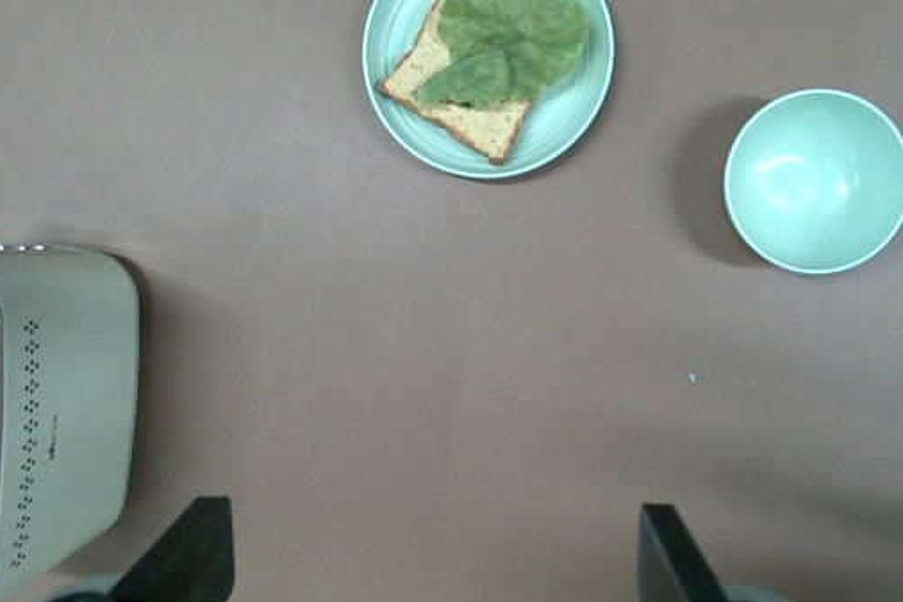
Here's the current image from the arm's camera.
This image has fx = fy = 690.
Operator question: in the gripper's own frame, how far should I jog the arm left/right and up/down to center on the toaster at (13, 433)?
You'd move 29.0 cm left and 6.1 cm down.

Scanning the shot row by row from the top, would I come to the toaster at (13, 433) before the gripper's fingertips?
Yes.

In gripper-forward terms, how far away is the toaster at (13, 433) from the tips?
Still 27.2 cm.

